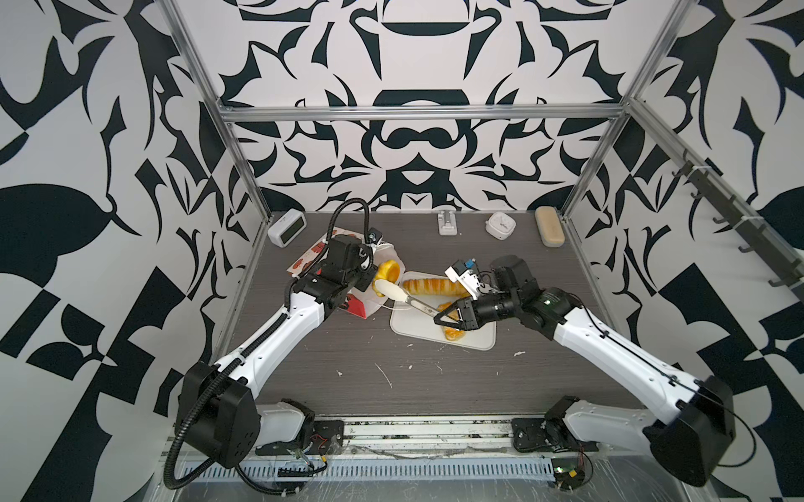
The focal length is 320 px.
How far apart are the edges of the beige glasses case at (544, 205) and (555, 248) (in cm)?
18.3
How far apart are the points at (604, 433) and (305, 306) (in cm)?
57.2
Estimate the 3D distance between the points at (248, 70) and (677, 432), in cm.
114.8
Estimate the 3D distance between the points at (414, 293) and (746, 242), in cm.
74.1
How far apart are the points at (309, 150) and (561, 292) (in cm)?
88.0
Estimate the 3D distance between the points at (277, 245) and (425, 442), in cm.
77.0
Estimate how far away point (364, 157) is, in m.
1.096
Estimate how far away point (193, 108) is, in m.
0.890
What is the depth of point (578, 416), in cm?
61.5
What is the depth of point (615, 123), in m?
0.965
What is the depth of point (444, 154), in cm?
108.8
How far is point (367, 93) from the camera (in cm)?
92.2
